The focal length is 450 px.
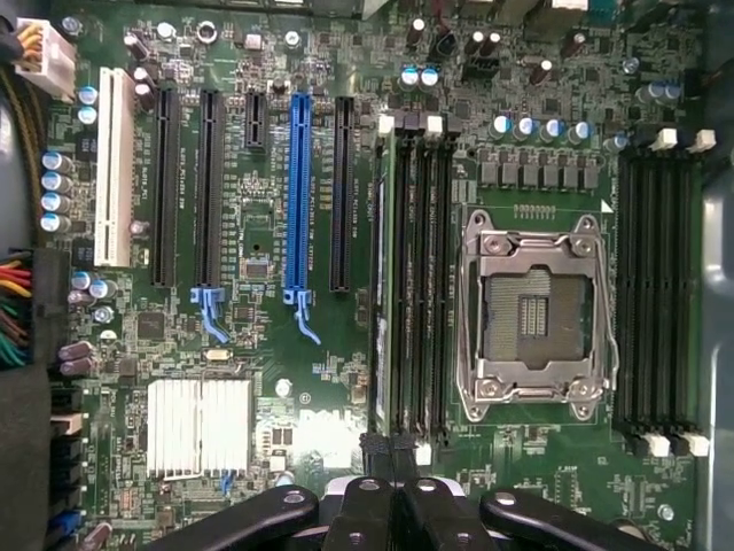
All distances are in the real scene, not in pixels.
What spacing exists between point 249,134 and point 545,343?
0.173 metres

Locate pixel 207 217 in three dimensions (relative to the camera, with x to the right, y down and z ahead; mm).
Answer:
(-74, -29, 209)

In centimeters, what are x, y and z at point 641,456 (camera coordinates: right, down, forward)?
(13.0, 8.3, 21.1)

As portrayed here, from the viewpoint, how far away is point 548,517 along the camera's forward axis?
0.086 m

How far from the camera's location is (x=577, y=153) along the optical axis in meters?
0.227

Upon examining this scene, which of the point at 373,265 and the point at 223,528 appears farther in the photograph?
the point at 373,265

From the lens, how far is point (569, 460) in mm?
226

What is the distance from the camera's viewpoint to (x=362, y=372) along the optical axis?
0.217 m

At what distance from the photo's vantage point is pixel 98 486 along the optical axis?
20.7cm

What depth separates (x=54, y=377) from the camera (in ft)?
0.669

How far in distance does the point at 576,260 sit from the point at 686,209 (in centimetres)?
6.7

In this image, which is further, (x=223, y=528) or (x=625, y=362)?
(x=625, y=362)

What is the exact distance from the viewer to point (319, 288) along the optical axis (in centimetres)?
21.6

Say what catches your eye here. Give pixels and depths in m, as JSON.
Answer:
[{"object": "ram", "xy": [385, 288], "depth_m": 0.193}, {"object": "socket", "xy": [530, 312], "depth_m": 0.222}]

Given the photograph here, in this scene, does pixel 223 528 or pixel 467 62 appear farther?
pixel 467 62

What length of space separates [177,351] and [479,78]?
19.7cm

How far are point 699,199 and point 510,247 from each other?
107mm

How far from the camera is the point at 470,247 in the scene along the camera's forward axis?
0.724 feet
